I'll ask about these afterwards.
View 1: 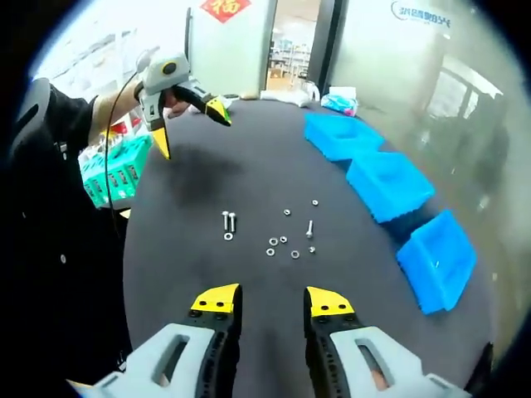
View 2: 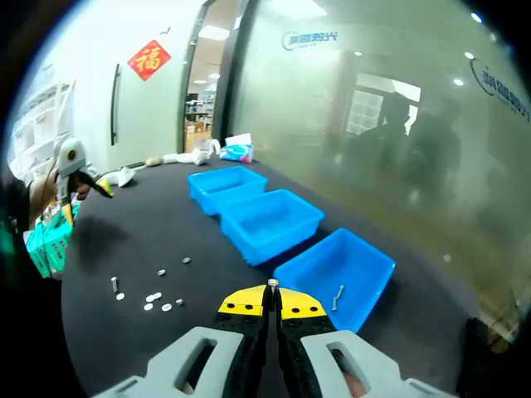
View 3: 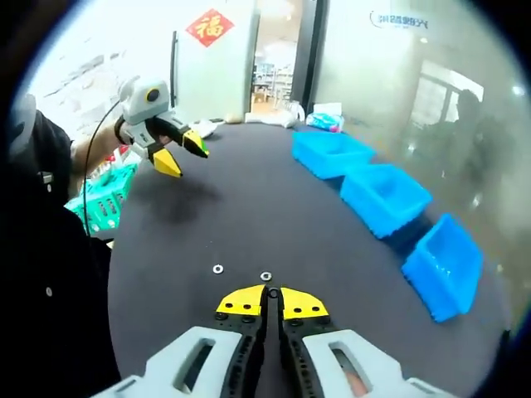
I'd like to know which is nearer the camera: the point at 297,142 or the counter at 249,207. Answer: the counter at 249,207
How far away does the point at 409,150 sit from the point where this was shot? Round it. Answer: about 16 inches
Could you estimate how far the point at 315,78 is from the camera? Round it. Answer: about 26 inches
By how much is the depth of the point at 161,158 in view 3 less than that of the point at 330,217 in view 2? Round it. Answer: 9 inches
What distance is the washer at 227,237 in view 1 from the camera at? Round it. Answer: about 8 inches
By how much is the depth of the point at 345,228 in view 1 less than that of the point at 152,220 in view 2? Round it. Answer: 3 inches
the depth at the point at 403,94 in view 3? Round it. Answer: about 13 inches
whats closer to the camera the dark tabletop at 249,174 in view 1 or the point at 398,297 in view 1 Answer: the point at 398,297 in view 1
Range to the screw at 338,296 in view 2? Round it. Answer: about 9 inches
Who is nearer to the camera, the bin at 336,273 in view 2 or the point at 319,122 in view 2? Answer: the bin at 336,273 in view 2
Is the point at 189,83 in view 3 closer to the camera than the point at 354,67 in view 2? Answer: no
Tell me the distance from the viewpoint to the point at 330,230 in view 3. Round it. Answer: about 9 inches
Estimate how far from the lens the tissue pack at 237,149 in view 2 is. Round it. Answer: about 26 inches
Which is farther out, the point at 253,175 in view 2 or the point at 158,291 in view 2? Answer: the point at 253,175 in view 2
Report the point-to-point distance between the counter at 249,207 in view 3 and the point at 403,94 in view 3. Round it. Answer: about 22 inches
